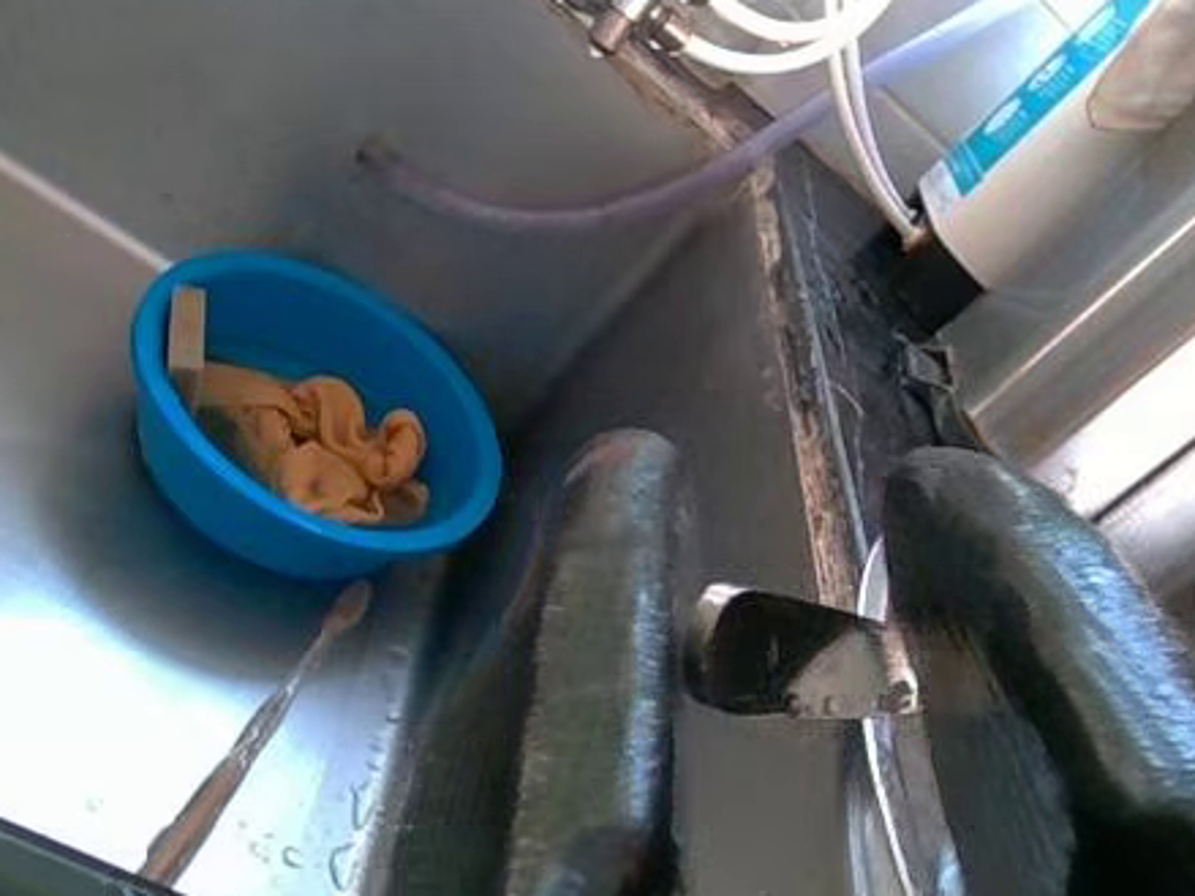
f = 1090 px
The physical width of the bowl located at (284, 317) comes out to 6.1 inches.
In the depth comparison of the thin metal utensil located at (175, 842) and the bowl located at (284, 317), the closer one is the thin metal utensil.
